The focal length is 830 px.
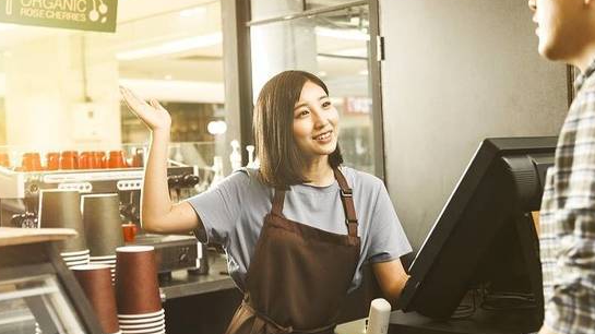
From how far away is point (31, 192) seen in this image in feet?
11.9

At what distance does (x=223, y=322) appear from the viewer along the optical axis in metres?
3.97

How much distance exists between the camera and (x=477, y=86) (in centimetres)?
349

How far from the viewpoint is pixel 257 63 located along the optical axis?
15.2 feet

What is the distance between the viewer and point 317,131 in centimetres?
256

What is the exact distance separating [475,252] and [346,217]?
3.18 feet

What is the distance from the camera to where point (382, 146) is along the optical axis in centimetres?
388

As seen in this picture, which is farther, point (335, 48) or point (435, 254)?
point (335, 48)

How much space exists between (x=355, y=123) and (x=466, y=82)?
108 centimetres

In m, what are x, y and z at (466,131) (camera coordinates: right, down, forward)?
(0.72, -0.15, 3.54)

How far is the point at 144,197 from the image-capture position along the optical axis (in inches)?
96.5

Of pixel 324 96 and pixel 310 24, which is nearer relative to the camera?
pixel 324 96

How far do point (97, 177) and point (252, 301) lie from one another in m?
1.62

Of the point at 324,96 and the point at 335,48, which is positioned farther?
the point at 335,48

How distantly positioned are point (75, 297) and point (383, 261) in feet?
4.45

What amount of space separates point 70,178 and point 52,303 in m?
2.53

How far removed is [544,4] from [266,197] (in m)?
1.45

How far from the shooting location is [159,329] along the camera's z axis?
170 centimetres

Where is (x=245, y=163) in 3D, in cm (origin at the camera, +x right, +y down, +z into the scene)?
(-29, -2, 466)

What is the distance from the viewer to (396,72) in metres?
3.79

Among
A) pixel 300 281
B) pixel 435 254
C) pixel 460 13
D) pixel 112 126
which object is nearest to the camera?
pixel 435 254

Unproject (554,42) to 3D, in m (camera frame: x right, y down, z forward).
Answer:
(0.38, -0.18, 1.23)

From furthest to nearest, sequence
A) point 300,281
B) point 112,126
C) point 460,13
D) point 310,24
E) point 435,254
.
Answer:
point 112,126
point 310,24
point 460,13
point 300,281
point 435,254
